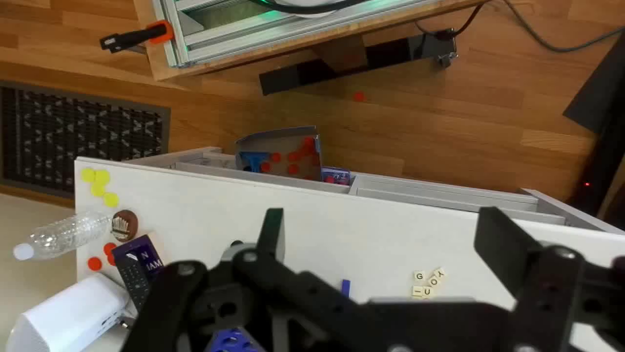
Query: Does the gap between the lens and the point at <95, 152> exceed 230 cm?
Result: nope
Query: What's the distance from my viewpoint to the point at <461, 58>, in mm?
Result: 1158 mm
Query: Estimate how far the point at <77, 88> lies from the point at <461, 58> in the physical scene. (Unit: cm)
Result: 151.1 cm
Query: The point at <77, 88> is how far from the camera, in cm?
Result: 150.9 cm
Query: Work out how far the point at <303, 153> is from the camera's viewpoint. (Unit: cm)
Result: 111.4 cm
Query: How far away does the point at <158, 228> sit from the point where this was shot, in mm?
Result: 788 mm
